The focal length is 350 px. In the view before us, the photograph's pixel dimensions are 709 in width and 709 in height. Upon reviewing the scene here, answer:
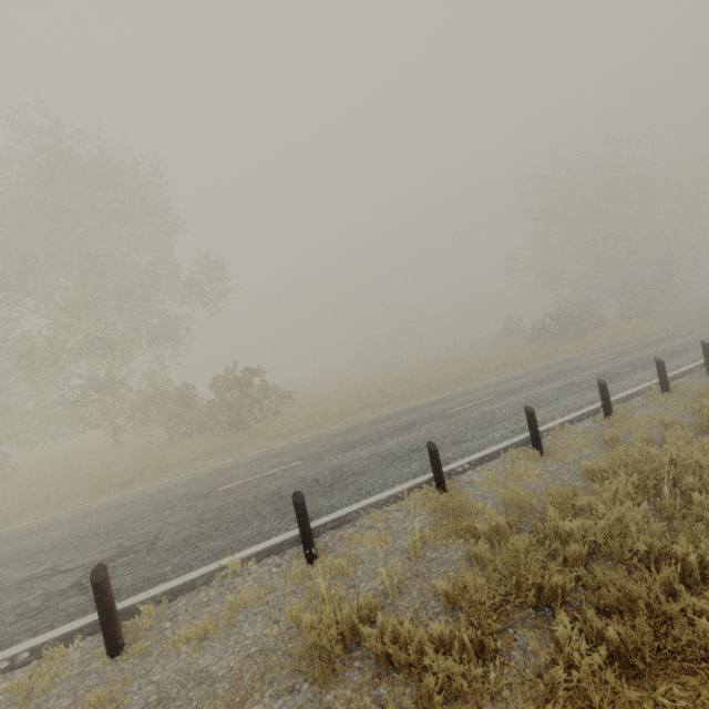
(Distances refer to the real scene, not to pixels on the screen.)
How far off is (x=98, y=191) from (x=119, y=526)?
16730mm

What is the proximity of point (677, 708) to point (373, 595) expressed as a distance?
2800 millimetres

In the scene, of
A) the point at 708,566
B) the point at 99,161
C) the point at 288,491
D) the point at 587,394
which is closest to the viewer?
the point at 708,566

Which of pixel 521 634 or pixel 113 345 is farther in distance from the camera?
pixel 113 345

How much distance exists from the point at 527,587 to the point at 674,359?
13751 millimetres

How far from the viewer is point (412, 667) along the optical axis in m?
3.21

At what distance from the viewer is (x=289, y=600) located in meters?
4.62

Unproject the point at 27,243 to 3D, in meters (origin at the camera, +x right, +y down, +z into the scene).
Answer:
(-15.91, -5.41, 17.23)

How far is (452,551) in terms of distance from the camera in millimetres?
4918

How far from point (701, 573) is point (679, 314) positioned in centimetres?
3334

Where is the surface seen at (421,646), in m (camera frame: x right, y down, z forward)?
(0.63, 2.73, 3.31)

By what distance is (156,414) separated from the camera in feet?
58.9

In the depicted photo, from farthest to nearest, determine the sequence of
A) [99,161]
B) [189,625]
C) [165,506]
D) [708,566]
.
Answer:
[99,161] → [165,506] → [189,625] → [708,566]

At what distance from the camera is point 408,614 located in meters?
3.59

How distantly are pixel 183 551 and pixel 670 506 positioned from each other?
744cm

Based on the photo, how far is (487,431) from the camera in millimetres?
9211

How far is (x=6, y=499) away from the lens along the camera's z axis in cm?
1348

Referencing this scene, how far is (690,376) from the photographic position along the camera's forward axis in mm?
10906

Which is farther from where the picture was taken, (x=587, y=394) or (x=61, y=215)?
(x=61, y=215)

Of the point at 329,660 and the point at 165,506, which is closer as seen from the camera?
the point at 329,660

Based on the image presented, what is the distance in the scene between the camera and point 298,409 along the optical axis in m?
21.4
